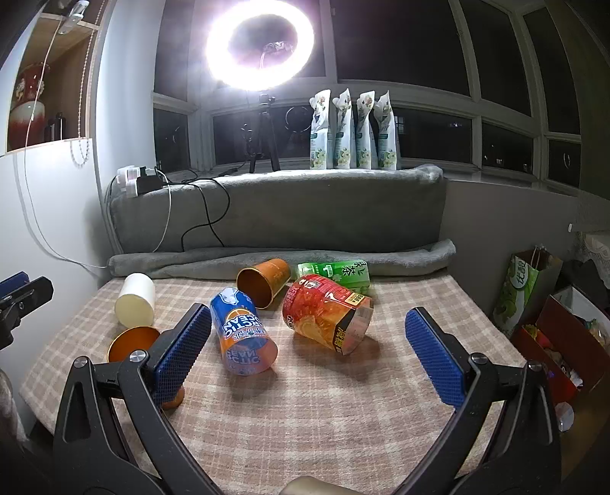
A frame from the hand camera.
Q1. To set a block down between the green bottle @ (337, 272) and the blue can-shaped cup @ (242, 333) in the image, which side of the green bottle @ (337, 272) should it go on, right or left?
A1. left

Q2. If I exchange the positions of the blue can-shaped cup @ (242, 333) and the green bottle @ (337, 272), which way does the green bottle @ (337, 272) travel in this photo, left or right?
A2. left

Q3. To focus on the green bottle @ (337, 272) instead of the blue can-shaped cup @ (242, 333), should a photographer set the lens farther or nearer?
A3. farther

